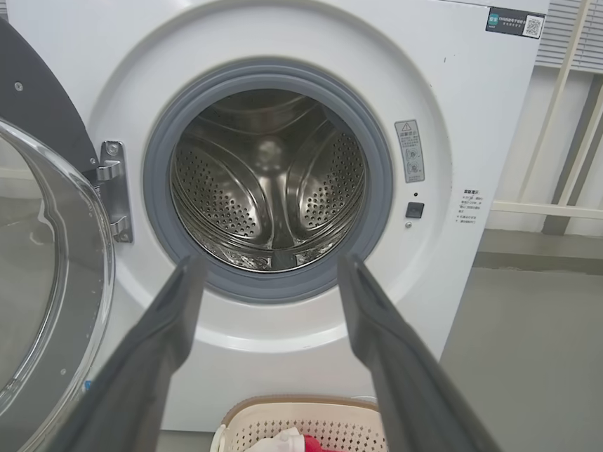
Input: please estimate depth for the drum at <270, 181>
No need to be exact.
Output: Approximately 80 centimetres
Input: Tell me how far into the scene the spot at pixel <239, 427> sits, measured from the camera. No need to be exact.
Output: Approximately 54 centimetres
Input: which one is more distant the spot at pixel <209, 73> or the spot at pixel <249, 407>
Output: The spot at pixel <249, 407>
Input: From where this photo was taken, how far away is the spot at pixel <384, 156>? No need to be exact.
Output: Approximately 45 centimetres
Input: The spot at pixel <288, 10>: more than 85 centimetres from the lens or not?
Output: No
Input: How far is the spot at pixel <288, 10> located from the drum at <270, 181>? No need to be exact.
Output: Approximately 46 centimetres
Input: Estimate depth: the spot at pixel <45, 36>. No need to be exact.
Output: Approximately 34 centimetres
